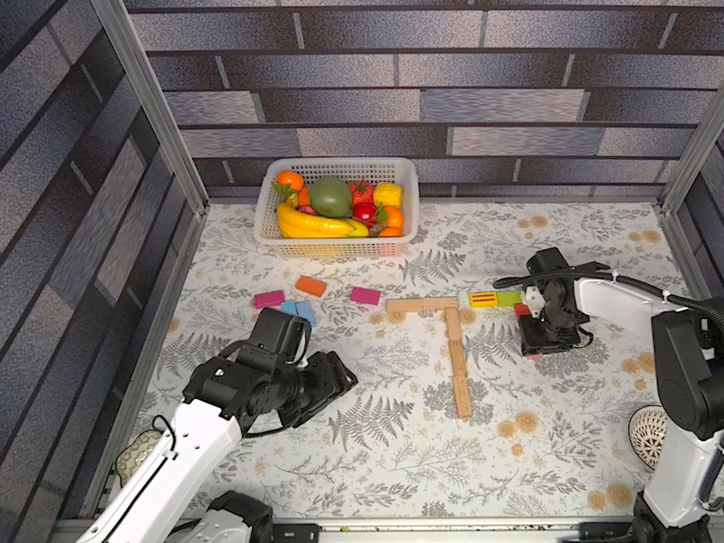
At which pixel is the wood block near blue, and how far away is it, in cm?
(454, 329), 100.2 cm
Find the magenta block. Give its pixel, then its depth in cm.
(356, 295), 104.9 cm
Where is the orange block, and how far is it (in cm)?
(312, 287), 107.3 cm
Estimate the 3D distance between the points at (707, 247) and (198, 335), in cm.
114.1
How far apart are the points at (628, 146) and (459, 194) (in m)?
0.414
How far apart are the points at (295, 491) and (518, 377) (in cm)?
44.7
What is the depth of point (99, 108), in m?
0.882
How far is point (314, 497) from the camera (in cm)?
80.9
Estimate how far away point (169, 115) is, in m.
1.073
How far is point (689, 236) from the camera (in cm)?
122.0
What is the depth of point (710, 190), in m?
1.123
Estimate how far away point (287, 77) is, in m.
1.019
